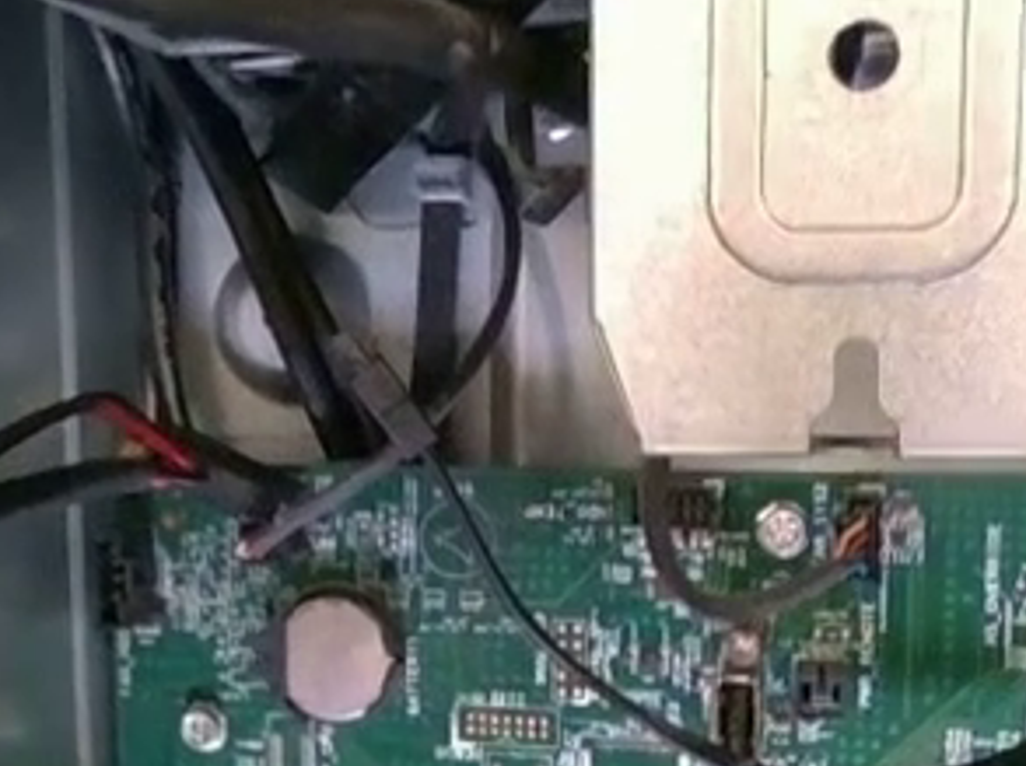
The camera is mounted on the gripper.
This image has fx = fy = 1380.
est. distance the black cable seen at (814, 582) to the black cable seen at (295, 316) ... 94 mm
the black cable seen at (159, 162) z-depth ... 237 mm
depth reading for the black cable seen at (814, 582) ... 211 mm
